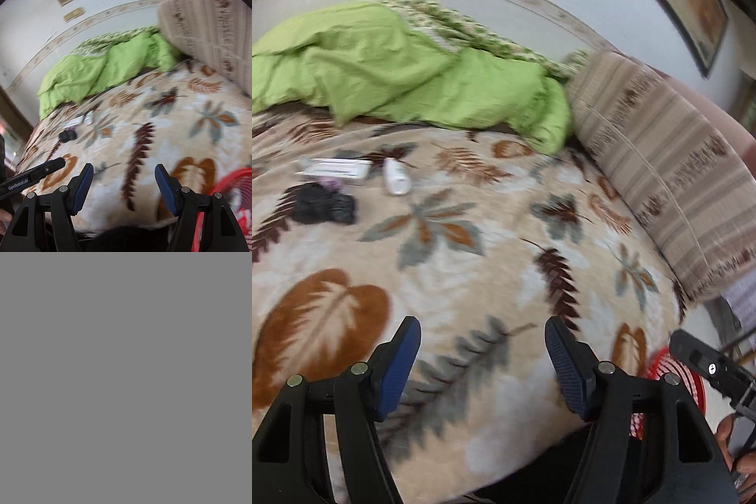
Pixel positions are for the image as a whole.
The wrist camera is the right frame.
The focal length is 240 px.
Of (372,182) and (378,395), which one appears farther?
(372,182)

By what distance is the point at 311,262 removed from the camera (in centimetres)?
19.3

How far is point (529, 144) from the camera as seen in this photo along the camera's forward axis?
658mm

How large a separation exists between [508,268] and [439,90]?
1.652 feet

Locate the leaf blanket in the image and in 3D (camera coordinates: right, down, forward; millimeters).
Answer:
(484, 252), at (-25, 1, 303)

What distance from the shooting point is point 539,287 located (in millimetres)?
297

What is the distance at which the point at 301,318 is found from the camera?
0.496ft

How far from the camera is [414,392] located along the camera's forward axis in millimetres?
161

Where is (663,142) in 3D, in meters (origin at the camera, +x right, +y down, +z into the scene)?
(0.420, -0.282, 0.471)

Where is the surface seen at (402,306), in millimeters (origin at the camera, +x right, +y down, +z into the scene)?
(-97, 52, 211)

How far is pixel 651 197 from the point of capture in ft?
1.771

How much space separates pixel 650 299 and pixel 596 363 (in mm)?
388

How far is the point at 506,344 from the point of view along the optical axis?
226mm

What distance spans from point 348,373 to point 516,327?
193 millimetres

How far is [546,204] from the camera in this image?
447 millimetres

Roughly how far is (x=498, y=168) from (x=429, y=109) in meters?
0.252

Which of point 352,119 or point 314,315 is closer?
point 314,315

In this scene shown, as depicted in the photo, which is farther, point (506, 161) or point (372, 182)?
point (506, 161)
